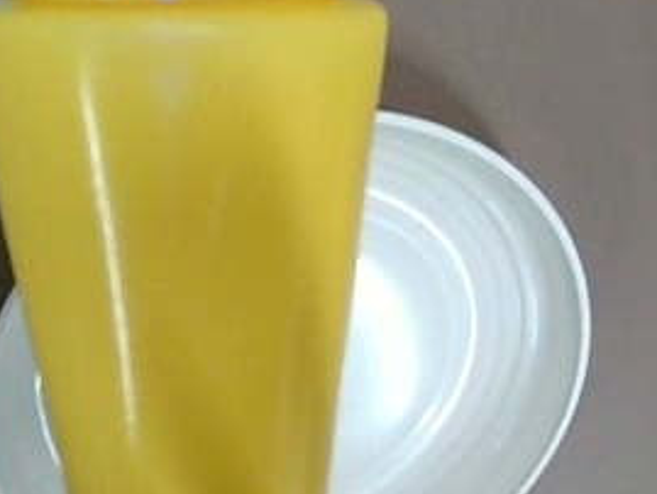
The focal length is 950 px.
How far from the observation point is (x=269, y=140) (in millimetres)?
93

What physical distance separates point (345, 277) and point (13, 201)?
3.7cm

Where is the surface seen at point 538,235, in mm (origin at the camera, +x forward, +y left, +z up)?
(302, -66, 3)

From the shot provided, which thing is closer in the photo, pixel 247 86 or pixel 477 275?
pixel 247 86

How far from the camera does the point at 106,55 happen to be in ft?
0.29

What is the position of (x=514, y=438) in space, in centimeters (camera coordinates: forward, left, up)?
(34.3, -6.8, -7.0)

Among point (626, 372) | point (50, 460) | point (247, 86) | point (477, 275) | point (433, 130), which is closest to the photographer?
point (247, 86)

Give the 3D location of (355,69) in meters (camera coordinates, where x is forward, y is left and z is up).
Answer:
(0.098, -0.003, 0.017)

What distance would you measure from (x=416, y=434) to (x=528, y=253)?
8.3 centimetres

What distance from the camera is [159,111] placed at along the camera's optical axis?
89 millimetres

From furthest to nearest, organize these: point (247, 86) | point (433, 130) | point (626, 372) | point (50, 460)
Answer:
point (626, 372)
point (50, 460)
point (433, 130)
point (247, 86)

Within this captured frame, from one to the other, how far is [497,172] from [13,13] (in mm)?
208

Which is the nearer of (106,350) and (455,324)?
(106,350)

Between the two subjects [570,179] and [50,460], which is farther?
[570,179]

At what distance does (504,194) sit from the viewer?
0.959 ft

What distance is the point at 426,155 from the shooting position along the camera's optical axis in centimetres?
28.0

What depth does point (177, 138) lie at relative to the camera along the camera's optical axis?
0.09m

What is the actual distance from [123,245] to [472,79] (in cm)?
21.8

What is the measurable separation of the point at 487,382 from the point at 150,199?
0.866 feet

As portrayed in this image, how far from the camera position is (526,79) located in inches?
11.87

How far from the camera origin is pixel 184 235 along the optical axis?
0.306ft

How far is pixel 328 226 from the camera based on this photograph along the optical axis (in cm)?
10.2

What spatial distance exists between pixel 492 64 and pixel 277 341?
0.21m
